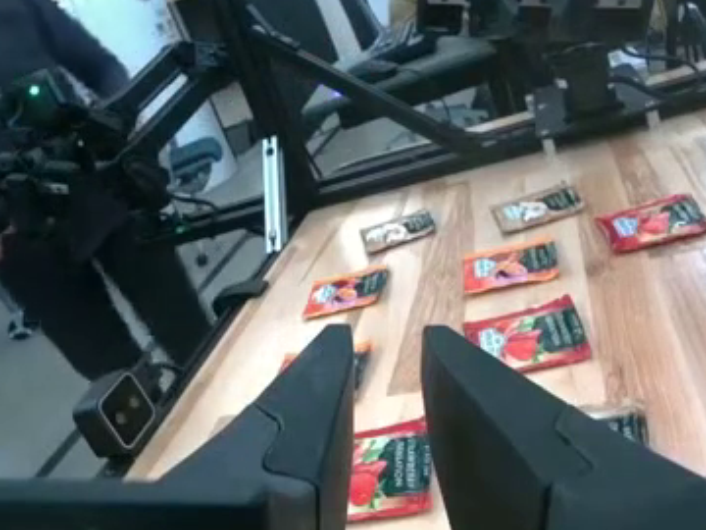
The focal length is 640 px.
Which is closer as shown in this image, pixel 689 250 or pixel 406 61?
pixel 689 250

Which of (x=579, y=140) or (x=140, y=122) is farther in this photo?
(x=140, y=122)

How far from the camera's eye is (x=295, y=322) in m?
0.56

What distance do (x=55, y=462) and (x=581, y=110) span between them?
212.1 cm

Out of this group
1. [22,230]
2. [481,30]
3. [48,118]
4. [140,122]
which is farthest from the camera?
[140,122]

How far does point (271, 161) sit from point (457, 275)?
0.35 metres

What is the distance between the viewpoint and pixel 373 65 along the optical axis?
114.0cm

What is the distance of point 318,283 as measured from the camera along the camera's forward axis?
619 mm

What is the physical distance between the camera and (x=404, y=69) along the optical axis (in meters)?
1.12

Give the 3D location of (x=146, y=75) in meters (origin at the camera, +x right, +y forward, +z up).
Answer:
(-0.303, 0.910, 0.277)

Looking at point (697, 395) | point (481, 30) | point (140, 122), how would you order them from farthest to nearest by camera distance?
point (140, 122), point (481, 30), point (697, 395)

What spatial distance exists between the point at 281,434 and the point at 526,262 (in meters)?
0.47

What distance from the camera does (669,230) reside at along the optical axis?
478 millimetres

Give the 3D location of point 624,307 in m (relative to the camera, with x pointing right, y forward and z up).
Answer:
(0.176, 0.422, -0.027)

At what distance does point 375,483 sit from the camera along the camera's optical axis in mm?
352

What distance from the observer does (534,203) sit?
1.981ft

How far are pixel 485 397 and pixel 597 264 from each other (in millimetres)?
433

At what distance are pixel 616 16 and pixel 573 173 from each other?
0.16 meters

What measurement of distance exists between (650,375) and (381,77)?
33.37 inches

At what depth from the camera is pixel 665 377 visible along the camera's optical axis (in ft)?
1.17

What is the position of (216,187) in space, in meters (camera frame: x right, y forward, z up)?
(-0.801, 3.697, 0.454)

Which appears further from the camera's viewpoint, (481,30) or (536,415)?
(481,30)

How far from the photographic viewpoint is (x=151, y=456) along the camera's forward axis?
17.99 inches
